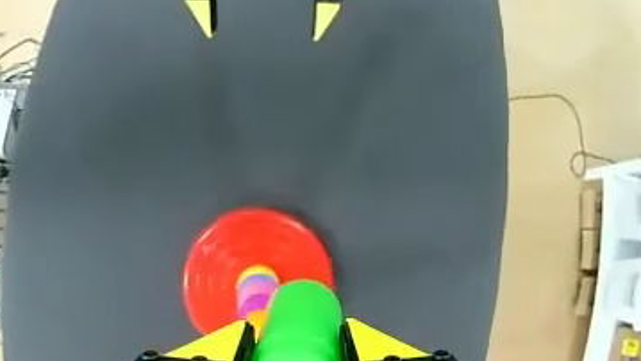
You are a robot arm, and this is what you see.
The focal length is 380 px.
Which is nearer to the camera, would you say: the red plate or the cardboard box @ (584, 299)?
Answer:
red plate
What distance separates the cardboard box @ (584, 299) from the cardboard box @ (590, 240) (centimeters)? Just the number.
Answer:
26.0
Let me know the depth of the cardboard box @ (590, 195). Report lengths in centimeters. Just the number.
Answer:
133.7
